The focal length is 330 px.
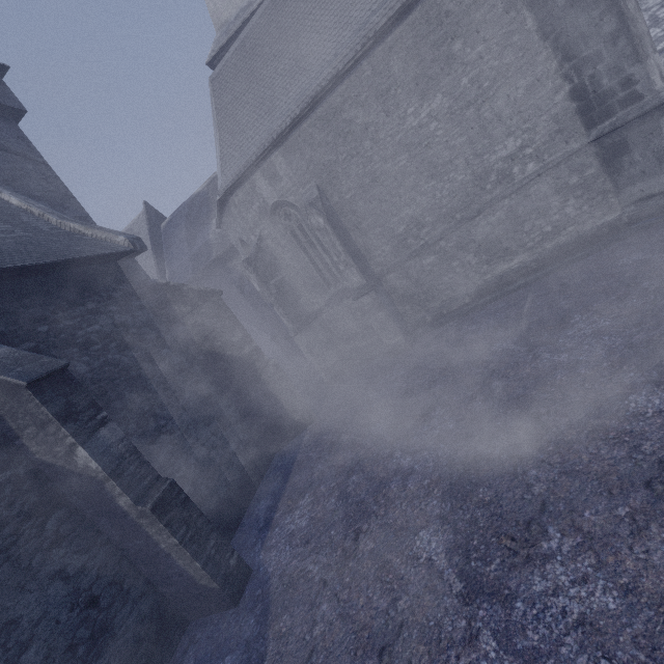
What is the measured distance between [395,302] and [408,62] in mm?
6545

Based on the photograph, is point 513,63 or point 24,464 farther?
point 513,63

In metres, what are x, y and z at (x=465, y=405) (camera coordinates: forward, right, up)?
(6.41, 2.58, -1.41)

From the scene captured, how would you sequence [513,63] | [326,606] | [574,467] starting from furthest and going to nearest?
[513,63] → [326,606] → [574,467]

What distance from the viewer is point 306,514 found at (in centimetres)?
652

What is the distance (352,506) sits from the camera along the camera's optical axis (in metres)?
5.89

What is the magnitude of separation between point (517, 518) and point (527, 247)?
7874mm

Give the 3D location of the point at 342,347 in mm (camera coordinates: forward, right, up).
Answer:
(12680, 416, -575)

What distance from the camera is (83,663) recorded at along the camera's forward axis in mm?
4570

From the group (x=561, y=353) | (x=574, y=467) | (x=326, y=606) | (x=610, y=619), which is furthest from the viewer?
(x=561, y=353)

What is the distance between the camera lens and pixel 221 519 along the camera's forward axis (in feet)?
24.3

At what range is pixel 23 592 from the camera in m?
4.45

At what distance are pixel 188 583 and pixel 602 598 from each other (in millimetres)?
5742

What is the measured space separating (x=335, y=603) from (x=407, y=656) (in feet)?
4.23

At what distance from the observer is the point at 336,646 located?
3.95 meters

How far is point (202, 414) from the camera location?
8.45 m

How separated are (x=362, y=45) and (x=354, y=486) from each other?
10654 mm

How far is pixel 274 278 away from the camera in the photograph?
11906mm

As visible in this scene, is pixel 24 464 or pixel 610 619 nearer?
pixel 610 619

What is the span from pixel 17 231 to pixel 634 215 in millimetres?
14795

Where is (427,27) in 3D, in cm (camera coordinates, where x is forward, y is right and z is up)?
(820, 237, 752)

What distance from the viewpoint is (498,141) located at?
8.69 m

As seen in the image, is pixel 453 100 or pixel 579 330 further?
pixel 453 100
